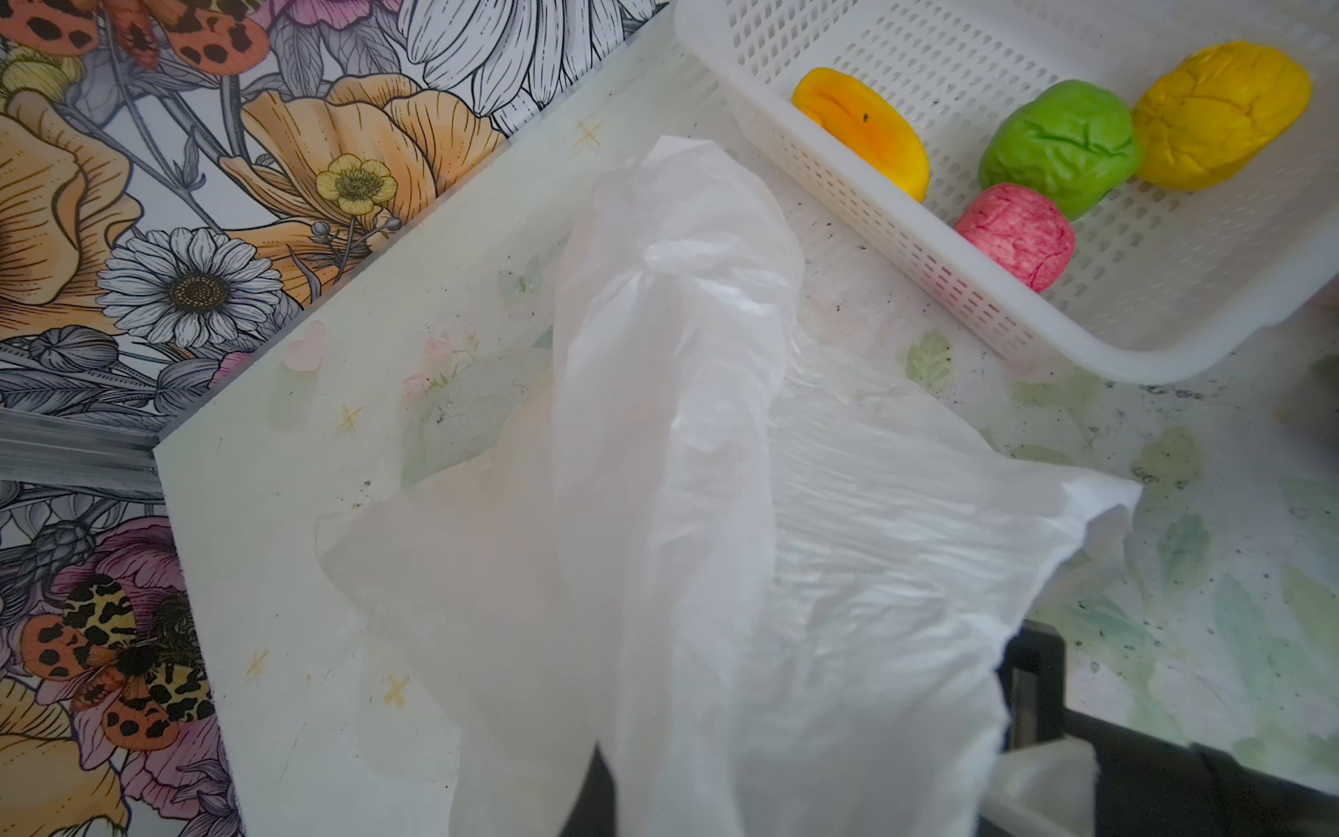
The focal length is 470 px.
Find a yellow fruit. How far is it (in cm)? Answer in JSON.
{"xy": [834, 97], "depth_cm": 33.2}
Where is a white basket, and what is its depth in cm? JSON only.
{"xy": [1192, 268], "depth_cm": 29.2}
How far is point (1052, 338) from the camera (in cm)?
21.7
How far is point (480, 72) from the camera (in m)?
0.431
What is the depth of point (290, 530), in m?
0.414
